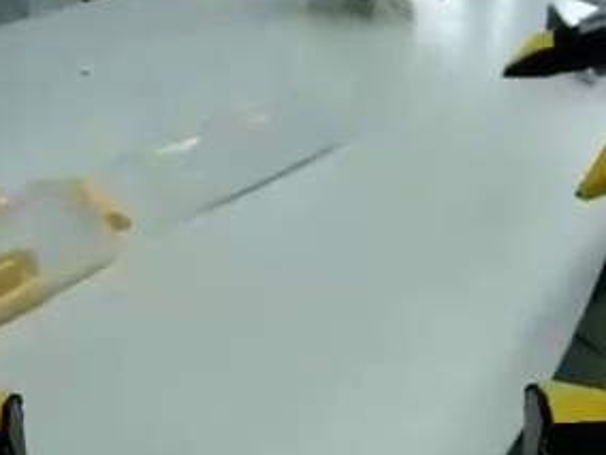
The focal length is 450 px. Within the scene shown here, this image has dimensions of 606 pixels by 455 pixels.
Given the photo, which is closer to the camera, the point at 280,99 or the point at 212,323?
the point at 212,323

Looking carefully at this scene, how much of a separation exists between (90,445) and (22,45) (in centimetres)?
75.7

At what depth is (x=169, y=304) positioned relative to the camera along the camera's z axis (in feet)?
0.782

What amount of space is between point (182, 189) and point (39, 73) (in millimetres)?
385

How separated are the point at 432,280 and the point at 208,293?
5.11 inches

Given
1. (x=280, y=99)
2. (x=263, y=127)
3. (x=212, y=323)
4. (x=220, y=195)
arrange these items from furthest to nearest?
(x=280, y=99), (x=263, y=127), (x=220, y=195), (x=212, y=323)

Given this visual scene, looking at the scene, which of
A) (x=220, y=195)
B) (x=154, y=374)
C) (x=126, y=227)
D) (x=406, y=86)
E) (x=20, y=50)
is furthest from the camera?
(x=20, y=50)

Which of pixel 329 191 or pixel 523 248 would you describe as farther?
pixel 329 191

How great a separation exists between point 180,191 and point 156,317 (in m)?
0.117

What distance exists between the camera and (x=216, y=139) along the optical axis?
382mm

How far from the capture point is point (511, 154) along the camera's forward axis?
1.270ft

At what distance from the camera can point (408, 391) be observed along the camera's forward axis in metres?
0.204

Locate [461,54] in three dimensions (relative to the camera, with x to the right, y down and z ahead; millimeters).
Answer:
(248, -260, 632)

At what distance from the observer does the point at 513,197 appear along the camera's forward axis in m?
0.334

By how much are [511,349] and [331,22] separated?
0.669 m

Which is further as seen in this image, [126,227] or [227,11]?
[227,11]

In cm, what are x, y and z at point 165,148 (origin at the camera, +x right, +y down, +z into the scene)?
(-11.7, -6.6, 36.8)

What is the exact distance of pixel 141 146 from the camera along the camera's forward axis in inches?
14.54

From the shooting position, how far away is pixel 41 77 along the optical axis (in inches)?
20.04

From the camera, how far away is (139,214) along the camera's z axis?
11.72 inches

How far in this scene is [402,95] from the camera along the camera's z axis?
1.577ft

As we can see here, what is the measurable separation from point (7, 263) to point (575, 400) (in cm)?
25.2

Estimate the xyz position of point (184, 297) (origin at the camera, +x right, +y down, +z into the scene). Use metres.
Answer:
(-0.065, 0.040, 0.243)
